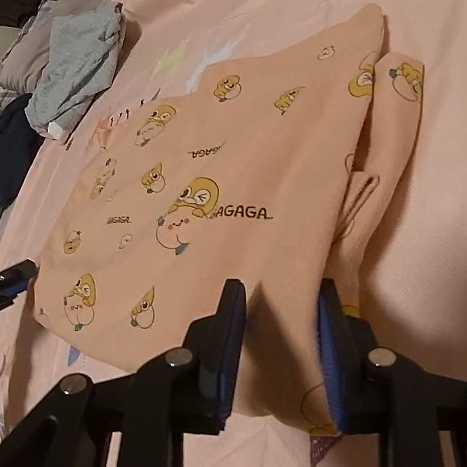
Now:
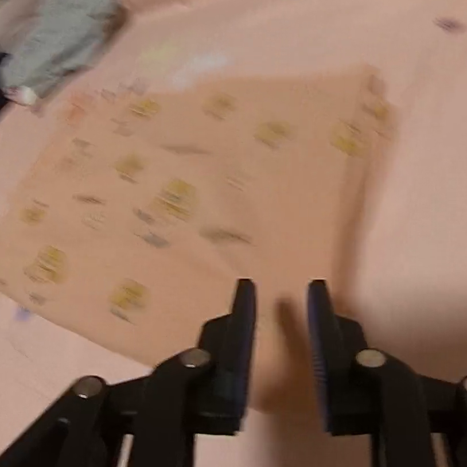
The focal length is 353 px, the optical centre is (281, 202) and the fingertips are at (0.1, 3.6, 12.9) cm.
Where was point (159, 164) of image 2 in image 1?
[178, 167]
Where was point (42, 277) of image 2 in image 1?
[80, 305]
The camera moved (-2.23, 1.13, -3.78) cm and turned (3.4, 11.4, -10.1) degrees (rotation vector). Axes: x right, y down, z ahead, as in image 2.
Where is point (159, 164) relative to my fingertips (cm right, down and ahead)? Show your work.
Same point in image 1: (178, 167)
Lens distortion: small
Without the rotation = (178, 167) rotated by (-3.4, -11.4, 10.1) degrees = (104, 161)
Disparity in x = 104 - 159 = -55 px
Pixels from centre = 104 - 281 = -177 px
Depth = (focal length * move right - pixels from centre * move ahead) / disparity = (353 * (-2.23) - (-177) * (-3.78)) / (-55) = (-787.19 - 669.06) / (-55) = -1456.25 / (-55) = 26.5 cm
Right of the camera ~ -9.6 cm
Down from the camera ~ -3.0 cm
Offset = (right, down, depth) - fingertips = (-9.6, -3.0, 26.5) - (0.1, 3.6, 12.9) = (-9.7, -6.6, 13.6) cm
Would closing now pinch that exact spot? no
